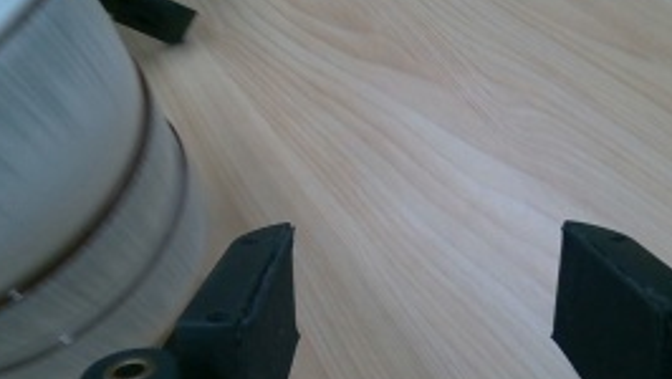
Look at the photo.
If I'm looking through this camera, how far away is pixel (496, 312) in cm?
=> 21.4 cm
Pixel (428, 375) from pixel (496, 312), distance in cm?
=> 3.8 cm
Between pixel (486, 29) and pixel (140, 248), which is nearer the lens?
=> pixel (140, 248)
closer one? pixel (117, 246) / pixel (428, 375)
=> pixel (117, 246)
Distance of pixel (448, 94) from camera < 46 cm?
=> yes
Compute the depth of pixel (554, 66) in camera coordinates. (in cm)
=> 28.8 cm
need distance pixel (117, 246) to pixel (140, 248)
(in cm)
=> 0.8 cm
